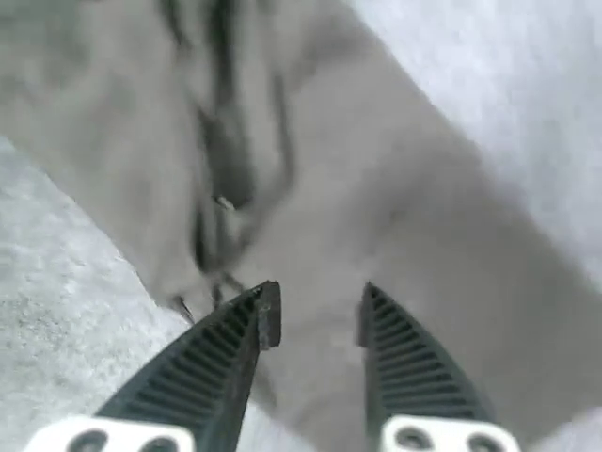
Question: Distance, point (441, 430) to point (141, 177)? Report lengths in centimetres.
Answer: 15.6 centimetres

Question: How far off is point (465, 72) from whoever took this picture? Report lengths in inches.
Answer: 7.1 inches

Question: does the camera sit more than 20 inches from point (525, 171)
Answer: No

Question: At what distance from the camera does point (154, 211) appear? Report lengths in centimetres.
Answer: 18.7 centimetres

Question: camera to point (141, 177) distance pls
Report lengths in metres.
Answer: 0.184 metres

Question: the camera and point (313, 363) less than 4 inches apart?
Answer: No

